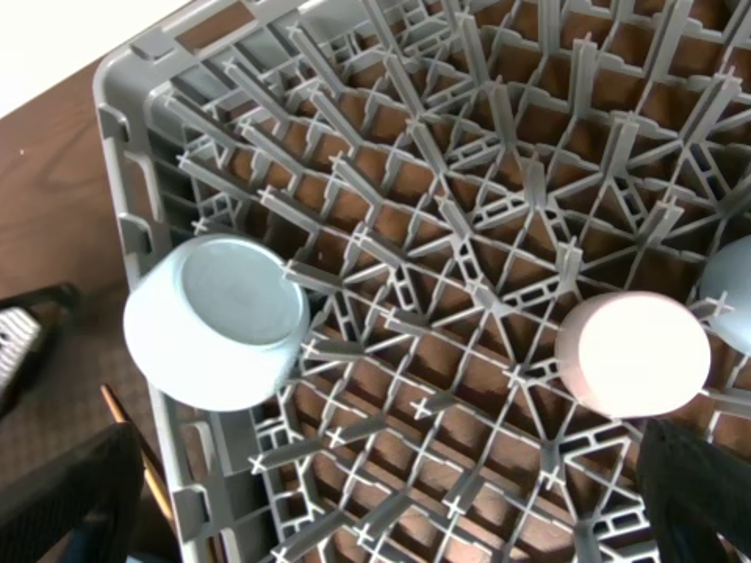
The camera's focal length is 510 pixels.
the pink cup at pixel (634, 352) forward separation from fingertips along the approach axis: 5.1 inches.
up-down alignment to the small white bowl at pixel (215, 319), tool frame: 2.7 inches down.
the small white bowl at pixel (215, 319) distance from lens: 11.3 inches.
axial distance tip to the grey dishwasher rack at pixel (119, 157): 11.8 inches.
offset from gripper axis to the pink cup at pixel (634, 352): 4.4 inches to the right, 2.3 inches down.
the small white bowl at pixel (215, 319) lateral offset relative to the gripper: 4.0 inches to the left.
